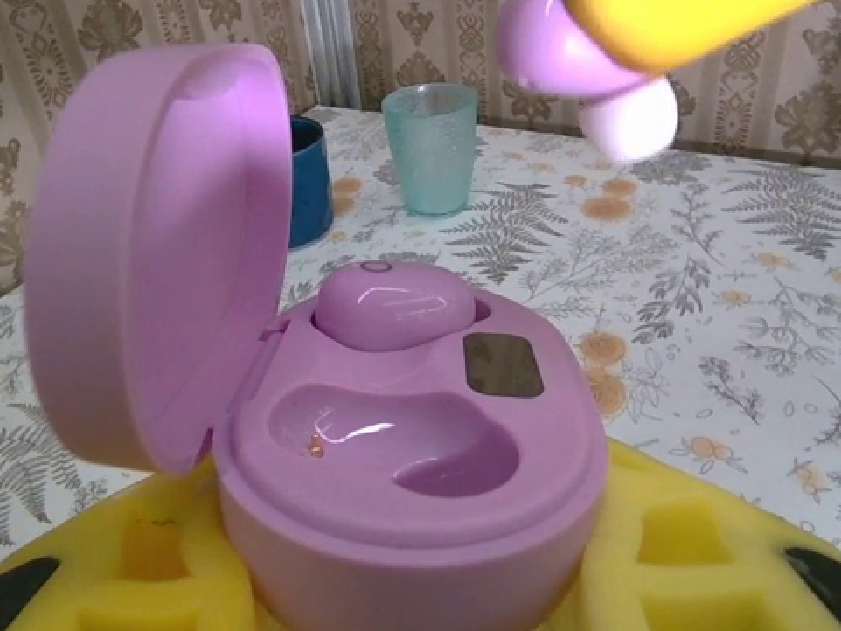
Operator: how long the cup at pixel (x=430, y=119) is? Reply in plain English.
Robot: The longest side of the cup at pixel (x=430, y=119) is approximately 112 mm.
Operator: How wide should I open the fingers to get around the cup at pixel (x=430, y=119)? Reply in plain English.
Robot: The width across the cup at pixel (x=430, y=119) works out to 69 mm.
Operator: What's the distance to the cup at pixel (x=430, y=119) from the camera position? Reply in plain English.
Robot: From where the picture was taken, the cup at pixel (x=430, y=119) is about 524 mm away.
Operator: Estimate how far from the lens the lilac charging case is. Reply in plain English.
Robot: From the lens, the lilac charging case is about 72 mm away.
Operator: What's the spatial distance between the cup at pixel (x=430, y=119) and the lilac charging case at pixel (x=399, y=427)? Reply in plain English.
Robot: The straight-line distance between the cup at pixel (x=430, y=119) and the lilac charging case at pixel (x=399, y=427) is 465 mm.
